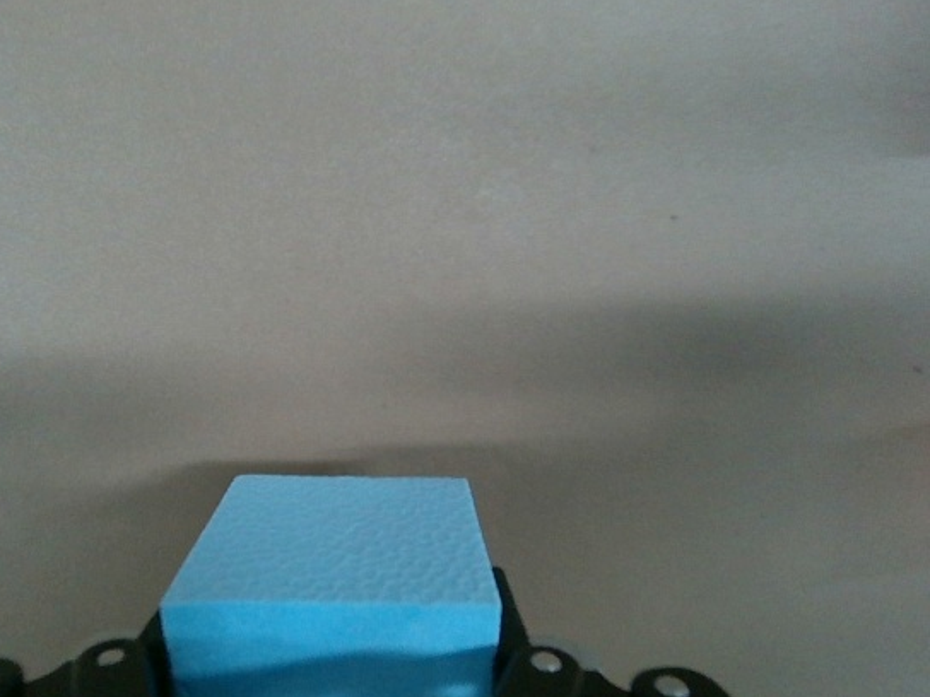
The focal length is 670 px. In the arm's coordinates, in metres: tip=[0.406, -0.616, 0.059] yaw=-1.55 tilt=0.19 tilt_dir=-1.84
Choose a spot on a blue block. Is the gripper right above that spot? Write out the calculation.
Blue block: pixel (334, 614)
Where the gripper would land: (346, 623)
Offset right in the picture ≈ -0.006 m
Offset up in the picture ≈ 0.025 m
Picture right, in the arm's axes = (cos(yaw), sin(yaw)) = (cos(-1.55), sin(-1.55)) = (0.021, -1.000)
Picture up, in the arm's axes = (-sin(yaw), cos(yaw)) = (1.000, 0.021)
Move = offset right × picture right + offset up × picture up = -0.006 × (0.021, -1.000) + 0.025 × (1.000, 0.021) = (0.025, 0.007) m
New position = tip + move = (0.406, -0.616) + (0.025, 0.007) = (0.431, -0.609) m
Length of the move = √(0.025² + 0.007²) = 0.026 m
Lined up (within 0.02 m)? 0.026 ≥ 0.02, so no
